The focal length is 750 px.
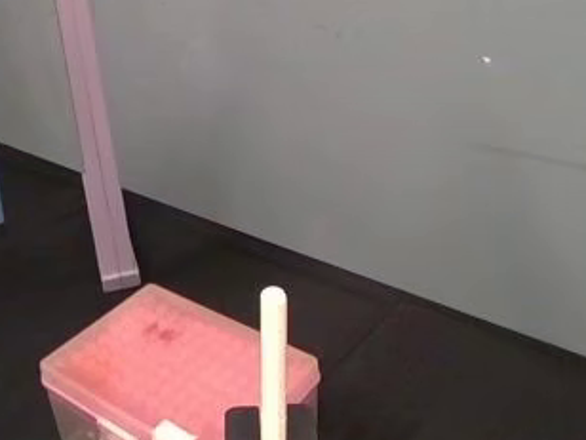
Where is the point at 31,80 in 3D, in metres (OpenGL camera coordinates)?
(-0.410, 0.217, -1.132)

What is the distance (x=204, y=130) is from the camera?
952 mm

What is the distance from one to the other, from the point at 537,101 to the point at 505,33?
0.069m

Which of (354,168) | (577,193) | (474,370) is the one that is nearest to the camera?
(474,370)

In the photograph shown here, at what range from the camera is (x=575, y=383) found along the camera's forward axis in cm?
43.4

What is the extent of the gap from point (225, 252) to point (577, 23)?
354mm

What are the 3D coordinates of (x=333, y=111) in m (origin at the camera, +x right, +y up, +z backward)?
(0.044, 0.119, -0.822)

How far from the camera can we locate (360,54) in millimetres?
768

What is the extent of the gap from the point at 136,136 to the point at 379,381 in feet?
2.248

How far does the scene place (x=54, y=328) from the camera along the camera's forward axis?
48.2 centimetres

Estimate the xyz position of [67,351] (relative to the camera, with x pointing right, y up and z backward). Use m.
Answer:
(-0.115, -0.067, -0.380)

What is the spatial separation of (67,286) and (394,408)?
240 mm

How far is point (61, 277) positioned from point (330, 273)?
0.190 meters

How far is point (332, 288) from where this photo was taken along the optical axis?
1.683 feet

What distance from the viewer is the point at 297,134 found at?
2.850 ft

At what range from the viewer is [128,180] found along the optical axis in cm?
109.1

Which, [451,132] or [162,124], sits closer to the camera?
[451,132]

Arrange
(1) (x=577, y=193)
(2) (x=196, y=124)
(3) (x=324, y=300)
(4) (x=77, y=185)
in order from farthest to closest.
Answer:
(2) (x=196, y=124), (1) (x=577, y=193), (4) (x=77, y=185), (3) (x=324, y=300)

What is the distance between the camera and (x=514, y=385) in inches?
17.07

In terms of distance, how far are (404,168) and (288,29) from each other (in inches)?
7.66

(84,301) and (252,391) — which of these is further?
(84,301)

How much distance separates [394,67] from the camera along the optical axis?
754mm

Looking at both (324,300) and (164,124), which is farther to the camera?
(164,124)
